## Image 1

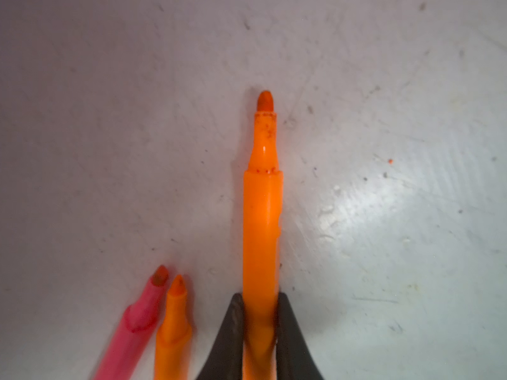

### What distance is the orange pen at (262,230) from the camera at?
0.075 meters

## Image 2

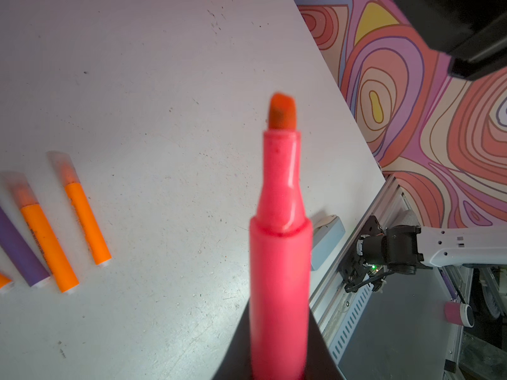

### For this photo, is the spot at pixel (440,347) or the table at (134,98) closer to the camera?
the table at (134,98)

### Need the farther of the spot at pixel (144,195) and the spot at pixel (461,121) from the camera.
the spot at pixel (461,121)

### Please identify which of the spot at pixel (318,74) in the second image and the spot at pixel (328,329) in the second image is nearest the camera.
the spot at pixel (328,329) in the second image

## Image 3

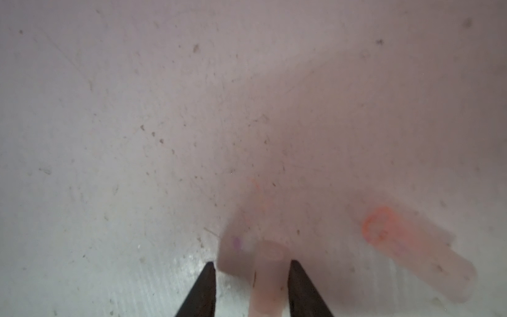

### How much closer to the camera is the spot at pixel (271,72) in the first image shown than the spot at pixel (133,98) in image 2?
0.255 meters

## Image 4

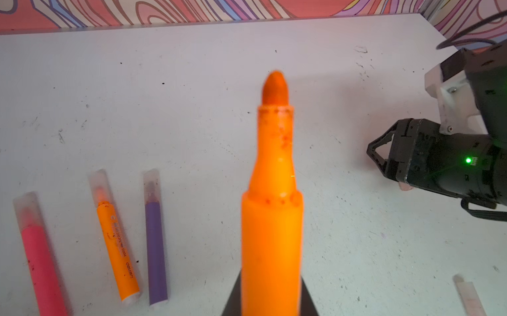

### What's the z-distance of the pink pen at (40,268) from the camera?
0.218 meters

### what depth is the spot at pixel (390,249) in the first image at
0.090 meters

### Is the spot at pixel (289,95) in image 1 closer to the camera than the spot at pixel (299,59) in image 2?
yes

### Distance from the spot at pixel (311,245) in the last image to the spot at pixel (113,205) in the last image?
0.229 meters

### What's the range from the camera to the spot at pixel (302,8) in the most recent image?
0.509 meters

